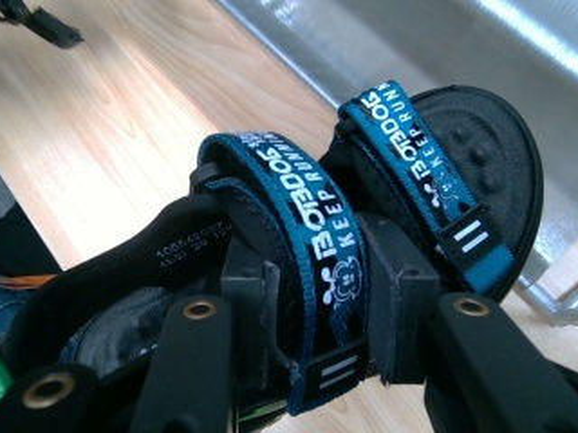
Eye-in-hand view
front-most of the surface at 44,211, the sandal at pixel 403,170:
The sandal at pixel 403,170
front-most of the surface at 22,202, the surface at 367,130:
The surface at 367,130
front-most of the surface at 553,73, the surface at 49,56:
The surface at 553,73
front-most of the surface at 197,116, the surface at 353,255:
The surface at 353,255
range the sandal at pixel 403,170 to the surface at 367,130:
13 millimeters
real distance the surface at 49,56 to the surface at 44,211:
168 millimeters
the surface at 353,255 / the surface at 22,202 distance:
392 millimeters
